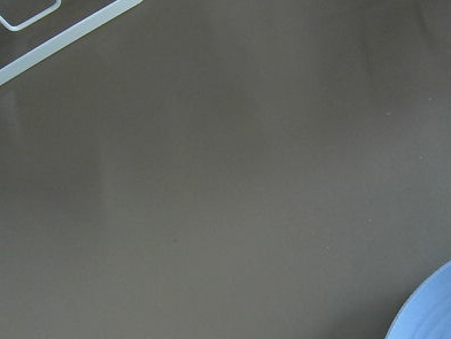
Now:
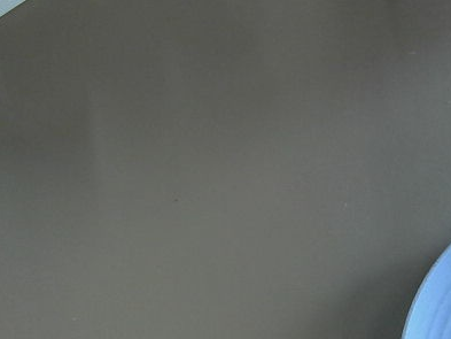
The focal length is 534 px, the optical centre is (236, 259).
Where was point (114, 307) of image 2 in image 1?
[116, 337]
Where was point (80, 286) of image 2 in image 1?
[86, 317]
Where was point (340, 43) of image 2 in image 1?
[324, 103]
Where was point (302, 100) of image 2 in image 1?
[290, 153]
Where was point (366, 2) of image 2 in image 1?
[348, 68]
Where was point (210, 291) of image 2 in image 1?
[204, 323]
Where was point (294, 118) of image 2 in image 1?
[282, 170]
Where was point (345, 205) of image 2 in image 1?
[327, 248]
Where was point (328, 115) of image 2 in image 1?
[313, 167]
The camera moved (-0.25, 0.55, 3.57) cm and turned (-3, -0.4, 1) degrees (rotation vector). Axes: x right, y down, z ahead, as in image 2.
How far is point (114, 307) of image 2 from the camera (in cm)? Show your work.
In image 1: (116, 337)
Lens distortion: small
With the camera's turn undone = (116, 337) rotated by (3, 0.4, -1) degrees = (122, 311)
Shift in x = 122 - 114 = 8 px, too small to triangulate
Estimated depth ≈ 33.8 cm
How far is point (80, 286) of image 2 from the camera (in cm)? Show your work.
In image 1: (86, 317)
Lens distortion: small
With the camera's turn undone = (86, 317) rotated by (3, 0.4, -1) degrees = (91, 291)
Shift in x = 91 - 80 = 11 px
Pixels from centre = 91 - 236 = -145 px
Depth = (focal length × move right - pixels from centre × move ahead) / shift = (534 × (-0.25) - (-145) × 3.57) / 11 = (-133.5 - (-517.65)) / 11 = 384.15 / 11 = 34.9 cm
